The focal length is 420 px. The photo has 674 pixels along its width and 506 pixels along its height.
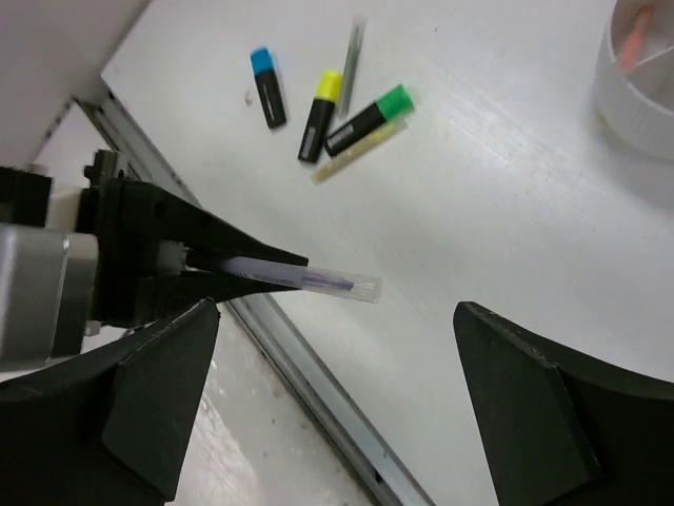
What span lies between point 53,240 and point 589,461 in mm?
138

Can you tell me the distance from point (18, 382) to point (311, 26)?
0.522 m

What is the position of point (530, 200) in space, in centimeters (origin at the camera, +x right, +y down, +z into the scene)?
(17.9, -4.6, 37.5)

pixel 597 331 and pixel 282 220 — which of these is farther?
pixel 282 220

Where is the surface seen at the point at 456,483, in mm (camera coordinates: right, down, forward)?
(110, 206, 366)

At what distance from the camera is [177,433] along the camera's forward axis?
0.374 ft

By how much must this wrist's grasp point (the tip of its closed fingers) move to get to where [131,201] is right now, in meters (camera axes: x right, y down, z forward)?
(-0.086, -0.042, 0.026)

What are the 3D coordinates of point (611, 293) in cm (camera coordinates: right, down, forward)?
(22.9, 3.5, 33.9)

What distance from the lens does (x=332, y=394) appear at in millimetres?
429

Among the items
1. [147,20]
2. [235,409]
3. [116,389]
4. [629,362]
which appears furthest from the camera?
[147,20]

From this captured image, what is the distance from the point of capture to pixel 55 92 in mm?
655

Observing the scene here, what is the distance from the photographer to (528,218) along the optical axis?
37.3 cm

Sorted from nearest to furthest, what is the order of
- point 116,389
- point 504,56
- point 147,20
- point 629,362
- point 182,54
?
1. point 116,389
2. point 629,362
3. point 504,56
4. point 182,54
5. point 147,20

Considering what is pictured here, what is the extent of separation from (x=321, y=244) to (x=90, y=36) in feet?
1.696

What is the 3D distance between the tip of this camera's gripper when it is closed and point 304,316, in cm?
30.8

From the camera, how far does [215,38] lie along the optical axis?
0.569m

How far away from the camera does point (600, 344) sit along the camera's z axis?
13.26 inches

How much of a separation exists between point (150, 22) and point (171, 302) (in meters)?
0.613

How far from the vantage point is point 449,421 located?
37.6cm

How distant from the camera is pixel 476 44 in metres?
0.416

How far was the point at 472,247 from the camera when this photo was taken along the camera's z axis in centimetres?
39.0

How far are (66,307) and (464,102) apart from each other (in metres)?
0.395

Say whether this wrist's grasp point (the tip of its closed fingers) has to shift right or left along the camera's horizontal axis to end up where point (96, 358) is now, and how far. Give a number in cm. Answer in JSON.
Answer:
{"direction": "left", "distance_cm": 5.2}

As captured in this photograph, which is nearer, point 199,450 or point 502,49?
point 502,49

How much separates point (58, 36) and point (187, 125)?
0.256 meters

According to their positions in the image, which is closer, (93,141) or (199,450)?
(199,450)

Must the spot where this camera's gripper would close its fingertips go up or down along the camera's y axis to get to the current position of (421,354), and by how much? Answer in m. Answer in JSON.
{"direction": "down", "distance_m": 0.078}
